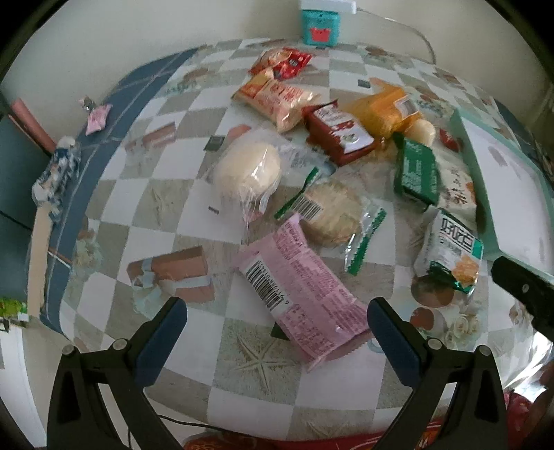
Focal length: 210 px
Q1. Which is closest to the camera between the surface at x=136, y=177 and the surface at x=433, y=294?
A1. surface at x=433, y=294

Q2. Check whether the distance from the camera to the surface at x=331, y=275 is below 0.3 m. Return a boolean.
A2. true

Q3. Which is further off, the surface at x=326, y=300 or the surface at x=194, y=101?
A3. surface at x=194, y=101

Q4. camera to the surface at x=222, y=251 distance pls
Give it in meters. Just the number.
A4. 0.176

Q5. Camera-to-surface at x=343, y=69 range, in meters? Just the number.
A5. 0.261

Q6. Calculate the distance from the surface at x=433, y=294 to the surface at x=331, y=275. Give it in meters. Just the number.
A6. 0.110

